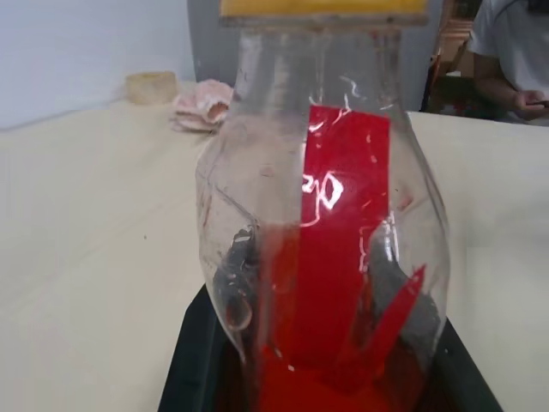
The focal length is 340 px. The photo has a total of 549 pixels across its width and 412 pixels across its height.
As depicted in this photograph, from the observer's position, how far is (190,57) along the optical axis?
86.3cm

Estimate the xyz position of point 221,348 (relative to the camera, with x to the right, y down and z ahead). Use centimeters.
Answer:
(-1.0, 2.6, 6.2)

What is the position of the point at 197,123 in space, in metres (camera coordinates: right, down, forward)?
(-0.115, -0.127, 0.506)

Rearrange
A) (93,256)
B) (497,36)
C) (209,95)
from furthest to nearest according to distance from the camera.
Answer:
(497,36)
(209,95)
(93,256)

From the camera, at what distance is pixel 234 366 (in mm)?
64

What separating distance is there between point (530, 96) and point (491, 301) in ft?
3.149

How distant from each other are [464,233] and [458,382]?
25.6 cm

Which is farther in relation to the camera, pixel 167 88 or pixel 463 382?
pixel 167 88

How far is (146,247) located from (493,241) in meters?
0.288

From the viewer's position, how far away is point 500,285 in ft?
0.774

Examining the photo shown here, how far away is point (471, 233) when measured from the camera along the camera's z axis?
0.282 metres

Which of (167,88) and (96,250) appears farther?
(167,88)

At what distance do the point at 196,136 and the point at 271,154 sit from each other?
0.444m

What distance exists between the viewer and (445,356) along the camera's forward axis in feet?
0.214

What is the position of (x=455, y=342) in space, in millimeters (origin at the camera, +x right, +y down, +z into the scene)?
(37, 27, 68)

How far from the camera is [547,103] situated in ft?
2.929

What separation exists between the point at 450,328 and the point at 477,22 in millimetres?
1175

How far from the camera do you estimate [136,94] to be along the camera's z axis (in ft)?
2.181

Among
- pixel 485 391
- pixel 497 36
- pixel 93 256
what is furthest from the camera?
pixel 497 36

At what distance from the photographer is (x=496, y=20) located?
0.923 m

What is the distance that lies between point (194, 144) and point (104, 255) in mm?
232

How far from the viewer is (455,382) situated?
0.061m
